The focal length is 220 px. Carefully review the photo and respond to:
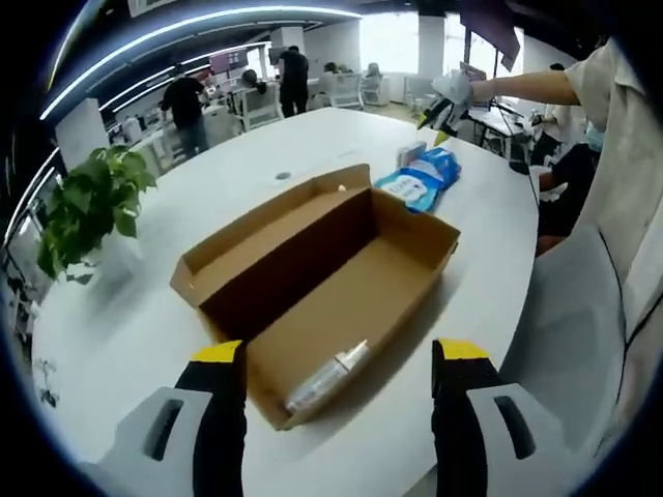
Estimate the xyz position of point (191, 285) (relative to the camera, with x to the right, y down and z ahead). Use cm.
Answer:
(-20.8, 5.4, 25.3)

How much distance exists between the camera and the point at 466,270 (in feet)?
1.031

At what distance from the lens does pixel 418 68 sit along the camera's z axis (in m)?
3.383

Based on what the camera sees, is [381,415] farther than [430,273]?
No

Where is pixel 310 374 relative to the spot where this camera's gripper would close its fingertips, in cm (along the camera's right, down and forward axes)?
(-3.2, 9.9, 10.0)

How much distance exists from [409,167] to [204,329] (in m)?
0.522

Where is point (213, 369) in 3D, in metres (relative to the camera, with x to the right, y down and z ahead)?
(-0.056, 0.054, 0.074)

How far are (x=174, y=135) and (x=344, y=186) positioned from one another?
2798 mm

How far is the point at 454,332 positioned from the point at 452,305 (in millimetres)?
42

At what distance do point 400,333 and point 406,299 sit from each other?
0.050 meters

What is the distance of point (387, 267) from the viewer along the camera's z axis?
0.327 metres

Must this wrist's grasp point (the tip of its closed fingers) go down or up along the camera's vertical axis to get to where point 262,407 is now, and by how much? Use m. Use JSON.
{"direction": "down", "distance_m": 0.078}

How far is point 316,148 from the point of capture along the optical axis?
2.151 ft

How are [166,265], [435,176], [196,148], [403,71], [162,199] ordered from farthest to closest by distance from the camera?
[403,71] > [196,148] > [162,199] > [435,176] > [166,265]

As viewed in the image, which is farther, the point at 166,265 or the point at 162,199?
the point at 162,199

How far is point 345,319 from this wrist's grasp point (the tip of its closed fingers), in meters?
0.155

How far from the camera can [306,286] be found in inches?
12.05

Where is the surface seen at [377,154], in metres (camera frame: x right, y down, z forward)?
(0.113, -0.274, 0.606)

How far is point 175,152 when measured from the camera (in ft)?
6.613

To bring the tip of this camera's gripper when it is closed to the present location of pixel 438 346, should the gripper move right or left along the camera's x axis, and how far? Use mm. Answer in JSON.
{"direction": "right", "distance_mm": 53}

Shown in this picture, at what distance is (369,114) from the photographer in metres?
0.970

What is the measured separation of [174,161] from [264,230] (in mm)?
2864

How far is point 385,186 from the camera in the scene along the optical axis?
0.411 metres

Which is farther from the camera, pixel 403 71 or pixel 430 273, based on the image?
pixel 403 71

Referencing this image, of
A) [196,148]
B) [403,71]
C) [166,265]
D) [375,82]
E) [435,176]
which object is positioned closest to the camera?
[166,265]

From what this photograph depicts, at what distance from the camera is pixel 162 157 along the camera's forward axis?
2097 mm

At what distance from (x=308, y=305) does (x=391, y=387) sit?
6.03 inches
